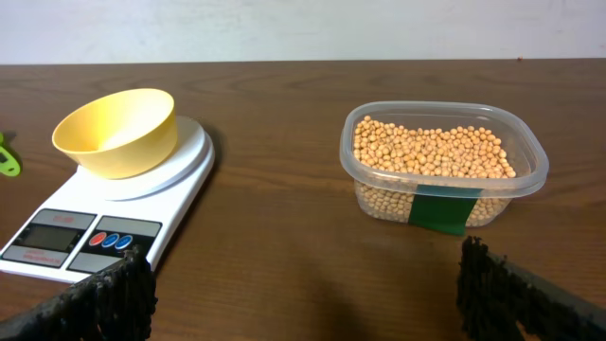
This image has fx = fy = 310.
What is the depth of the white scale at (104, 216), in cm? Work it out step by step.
True size ≈ 19.8 cm
Opposite edges: (57, 280), (201, 129)
Apparent size = √((201 − 57)² + (280 − 129)²) = 209 px
Depth = focal length × true size ÷ apparent size = 310 × 19.8 ÷ 209 = 29.4 cm
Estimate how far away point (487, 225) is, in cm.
27.4
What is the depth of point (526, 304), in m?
0.07
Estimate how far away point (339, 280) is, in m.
0.25
